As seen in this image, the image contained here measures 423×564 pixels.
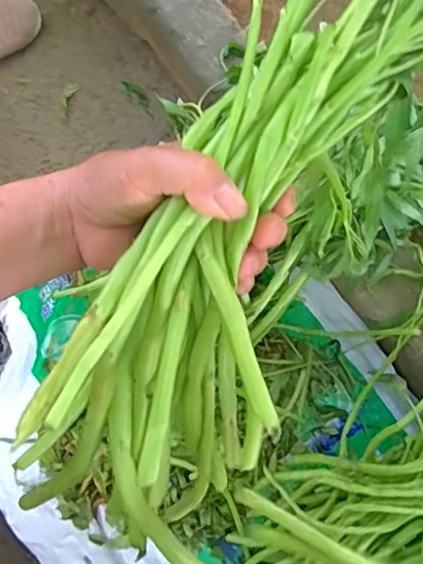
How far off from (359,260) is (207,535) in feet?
1.291

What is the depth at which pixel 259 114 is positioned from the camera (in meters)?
0.250

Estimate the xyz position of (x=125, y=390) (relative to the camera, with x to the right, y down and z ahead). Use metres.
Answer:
(-0.042, 0.053, 0.274)

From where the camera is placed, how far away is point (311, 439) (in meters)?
0.717

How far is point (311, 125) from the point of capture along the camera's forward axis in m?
0.255

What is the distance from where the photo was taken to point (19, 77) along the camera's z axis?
816 millimetres

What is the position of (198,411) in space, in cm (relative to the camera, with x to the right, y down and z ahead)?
(-0.6, 6.8, 29.2)

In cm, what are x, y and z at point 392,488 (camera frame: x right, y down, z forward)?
(18.7, 20.9, 55.9)

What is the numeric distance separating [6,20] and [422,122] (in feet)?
2.177

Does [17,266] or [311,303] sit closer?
[17,266]

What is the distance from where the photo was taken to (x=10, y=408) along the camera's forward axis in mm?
691

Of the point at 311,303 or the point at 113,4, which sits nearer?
the point at 311,303

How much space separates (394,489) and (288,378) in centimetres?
19.9

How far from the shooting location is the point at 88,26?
2.718 feet

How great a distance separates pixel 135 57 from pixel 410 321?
1.900 ft

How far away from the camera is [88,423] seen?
276 millimetres

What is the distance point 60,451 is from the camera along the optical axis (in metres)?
0.695

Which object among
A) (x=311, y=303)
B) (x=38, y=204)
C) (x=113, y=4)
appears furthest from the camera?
(x=113, y=4)

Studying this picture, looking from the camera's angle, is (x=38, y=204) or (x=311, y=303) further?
(x=311, y=303)

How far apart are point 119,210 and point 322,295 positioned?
51.1 cm

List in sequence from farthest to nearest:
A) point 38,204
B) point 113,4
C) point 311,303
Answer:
point 113,4 > point 311,303 > point 38,204

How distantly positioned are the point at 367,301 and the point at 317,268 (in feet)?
0.250

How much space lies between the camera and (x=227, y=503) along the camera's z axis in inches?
27.12
